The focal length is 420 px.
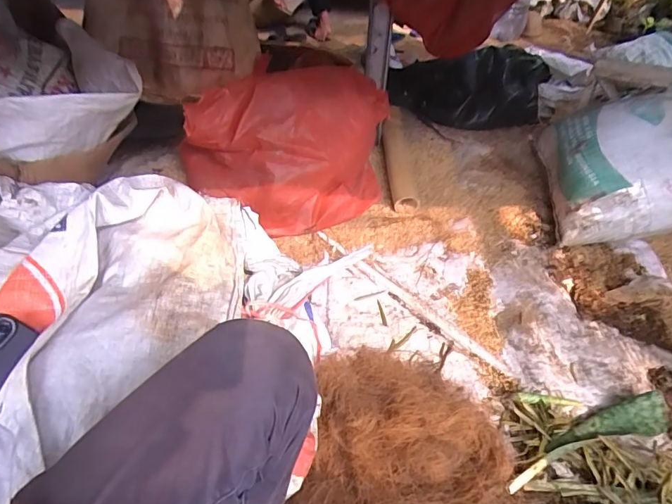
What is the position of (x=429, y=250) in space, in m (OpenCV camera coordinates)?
(0.249, -0.003, 1.124)

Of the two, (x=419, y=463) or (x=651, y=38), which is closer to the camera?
(x=419, y=463)

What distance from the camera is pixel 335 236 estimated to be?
1145 millimetres

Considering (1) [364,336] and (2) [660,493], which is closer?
(2) [660,493]

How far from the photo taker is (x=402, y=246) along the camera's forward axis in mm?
1141

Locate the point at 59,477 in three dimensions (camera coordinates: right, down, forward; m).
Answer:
(-0.235, 0.192, 0.361)

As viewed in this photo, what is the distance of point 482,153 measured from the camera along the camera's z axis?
1.465m

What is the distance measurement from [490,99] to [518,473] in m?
1.187

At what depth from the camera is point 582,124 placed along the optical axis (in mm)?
1175

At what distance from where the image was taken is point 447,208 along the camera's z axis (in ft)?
4.252

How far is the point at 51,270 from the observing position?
28.10 inches

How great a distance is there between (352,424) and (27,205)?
711 millimetres

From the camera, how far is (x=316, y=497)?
26.02 inches

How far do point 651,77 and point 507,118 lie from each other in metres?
0.425

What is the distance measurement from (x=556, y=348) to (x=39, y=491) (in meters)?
0.925

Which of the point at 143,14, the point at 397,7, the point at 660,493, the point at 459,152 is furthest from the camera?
the point at 459,152

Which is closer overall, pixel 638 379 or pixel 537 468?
pixel 537 468

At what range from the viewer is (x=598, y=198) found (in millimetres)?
1087

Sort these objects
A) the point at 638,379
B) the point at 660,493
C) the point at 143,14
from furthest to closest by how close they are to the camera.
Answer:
the point at 143,14 > the point at 638,379 > the point at 660,493

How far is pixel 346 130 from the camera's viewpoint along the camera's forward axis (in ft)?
3.611

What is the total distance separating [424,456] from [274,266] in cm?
40.2

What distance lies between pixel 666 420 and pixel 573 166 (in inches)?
26.33

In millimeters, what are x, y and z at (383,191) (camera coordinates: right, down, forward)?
(142, -182, 1272)
